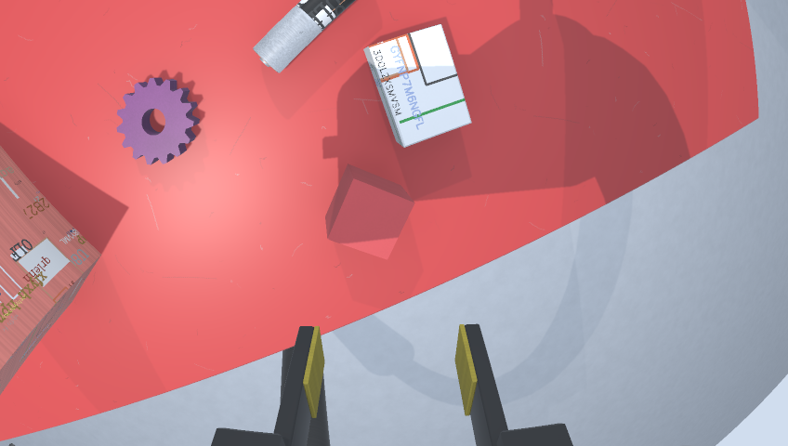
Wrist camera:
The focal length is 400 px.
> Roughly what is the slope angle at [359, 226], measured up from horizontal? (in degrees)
0 deg
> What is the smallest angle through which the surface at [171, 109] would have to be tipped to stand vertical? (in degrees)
90 deg
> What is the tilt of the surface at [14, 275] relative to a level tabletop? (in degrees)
90 deg
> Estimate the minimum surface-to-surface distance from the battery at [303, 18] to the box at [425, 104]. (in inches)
0.8 inches
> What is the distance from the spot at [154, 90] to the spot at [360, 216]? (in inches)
4.8 inches
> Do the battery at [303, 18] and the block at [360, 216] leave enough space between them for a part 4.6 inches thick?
no
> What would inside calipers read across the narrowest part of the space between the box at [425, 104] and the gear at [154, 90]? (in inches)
3.5 inches
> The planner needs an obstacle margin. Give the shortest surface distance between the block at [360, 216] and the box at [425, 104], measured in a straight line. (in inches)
0.8 inches
